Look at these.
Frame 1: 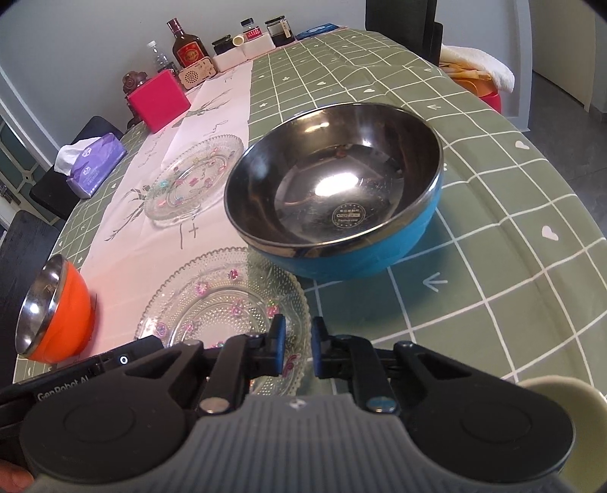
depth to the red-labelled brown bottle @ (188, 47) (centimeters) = 68.5
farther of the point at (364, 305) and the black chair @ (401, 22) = black chair @ (401, 22)
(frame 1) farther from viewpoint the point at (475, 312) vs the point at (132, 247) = point at (132, 247)
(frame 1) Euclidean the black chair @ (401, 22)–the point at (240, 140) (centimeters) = 43.4
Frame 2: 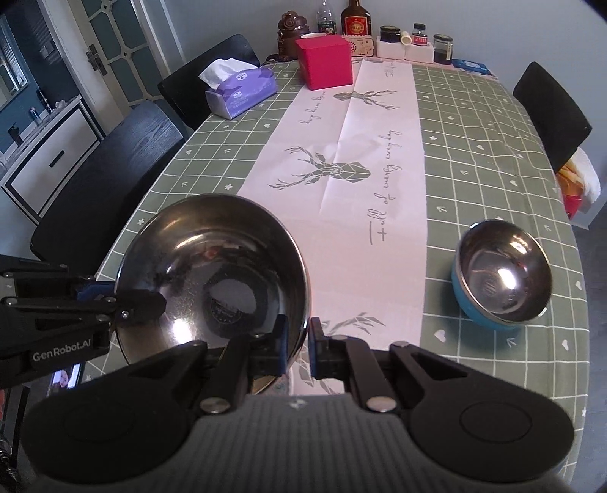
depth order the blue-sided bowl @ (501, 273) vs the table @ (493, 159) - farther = table
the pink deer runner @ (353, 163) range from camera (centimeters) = 46.4
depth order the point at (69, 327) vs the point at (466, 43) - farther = point at (466, 43)
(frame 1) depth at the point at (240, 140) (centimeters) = 35.9
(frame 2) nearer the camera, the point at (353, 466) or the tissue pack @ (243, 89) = point at (353, 466)
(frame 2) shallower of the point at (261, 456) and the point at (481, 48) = point at (261, 456)
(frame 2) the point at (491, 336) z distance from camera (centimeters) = 27.8
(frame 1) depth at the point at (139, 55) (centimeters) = 69.7
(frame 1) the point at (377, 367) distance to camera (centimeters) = 7.3
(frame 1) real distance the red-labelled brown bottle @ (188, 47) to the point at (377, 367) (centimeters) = 100.6
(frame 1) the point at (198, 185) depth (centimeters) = 33.3
